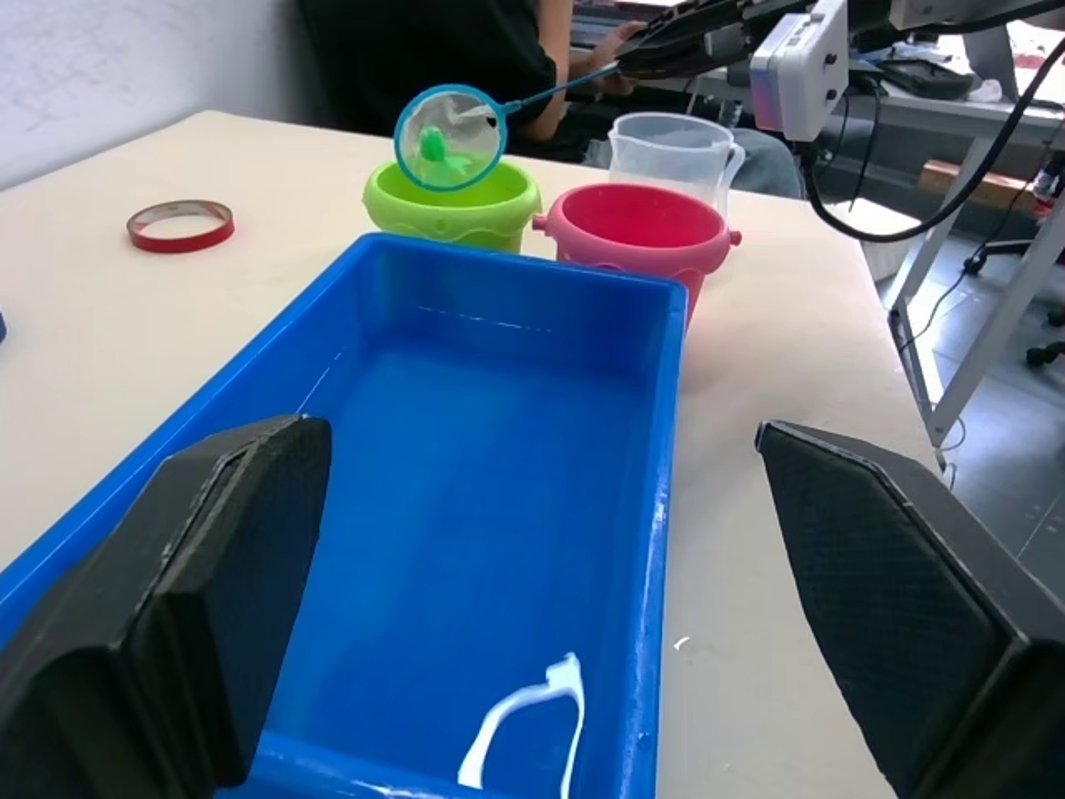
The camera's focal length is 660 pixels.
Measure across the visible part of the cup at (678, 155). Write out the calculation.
Real size ≈ 10.4 cm
Edge pixels: (610, 134), (735, 174)
Size in the image = √((735 - 610)² + (174 - 134)²) = 131 px
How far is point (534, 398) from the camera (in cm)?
38.4
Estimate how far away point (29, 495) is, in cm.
31.1
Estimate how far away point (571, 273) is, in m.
0.376
